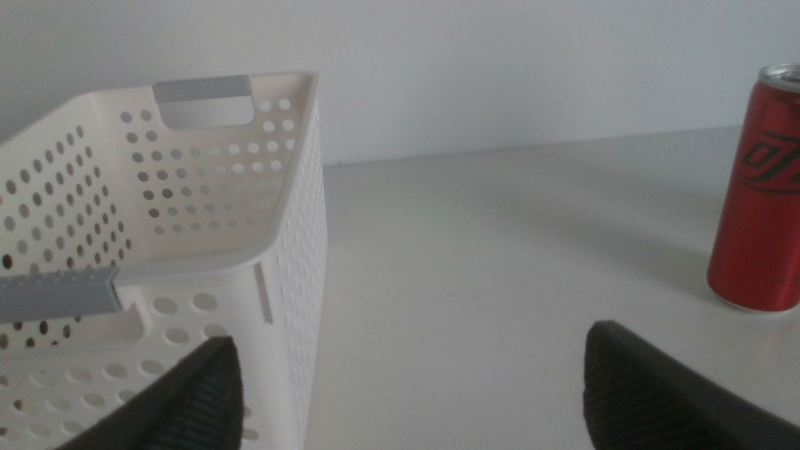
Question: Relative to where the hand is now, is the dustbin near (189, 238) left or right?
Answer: Left.

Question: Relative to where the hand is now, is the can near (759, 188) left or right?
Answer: Right.

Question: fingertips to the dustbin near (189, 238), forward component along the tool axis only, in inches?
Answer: 13.9 inches.

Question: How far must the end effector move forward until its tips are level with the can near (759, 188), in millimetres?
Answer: 219 millimetres.

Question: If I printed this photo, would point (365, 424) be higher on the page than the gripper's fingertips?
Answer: No.

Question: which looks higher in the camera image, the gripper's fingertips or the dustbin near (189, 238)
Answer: The dustbin near (189, 238).

